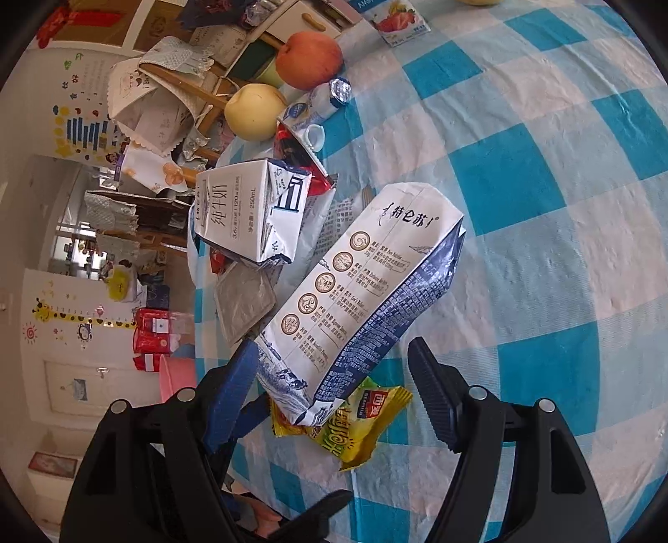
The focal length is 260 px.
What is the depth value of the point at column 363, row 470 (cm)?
The distance from the camera to the point at column 363, row 470 is 14.3 cm.
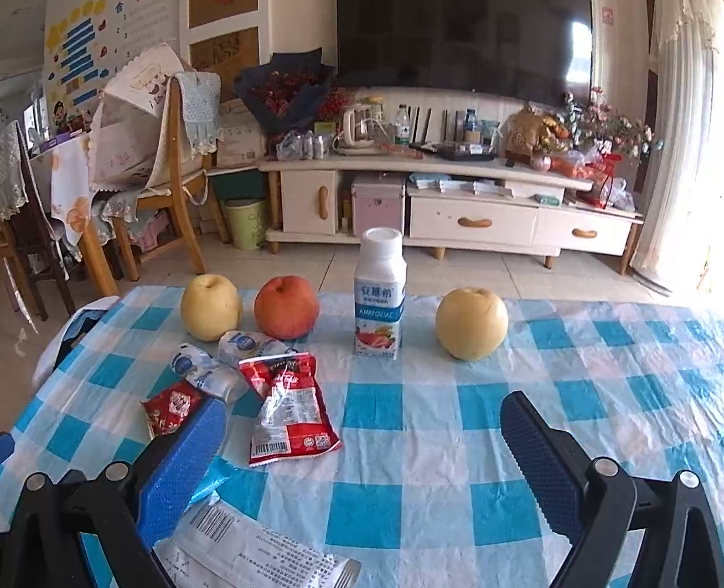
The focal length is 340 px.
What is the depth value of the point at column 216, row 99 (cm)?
The distance from the camera to the point at column 216, row 99 is 128.7 cm.
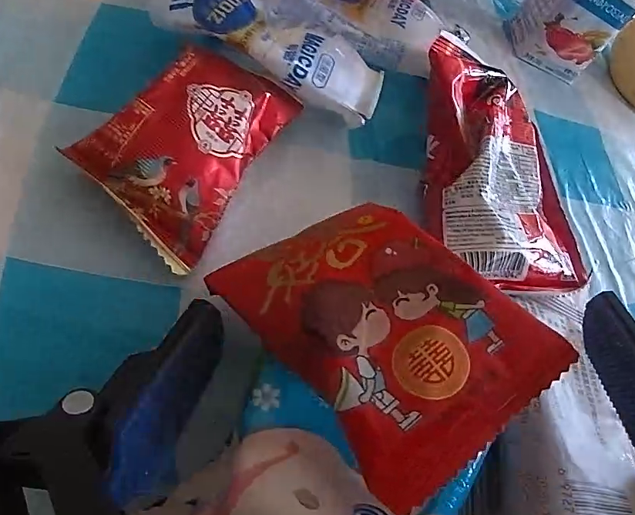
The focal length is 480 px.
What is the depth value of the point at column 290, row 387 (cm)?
The distance from the camera to the point at column 290, row 387 is 10.2 cm.
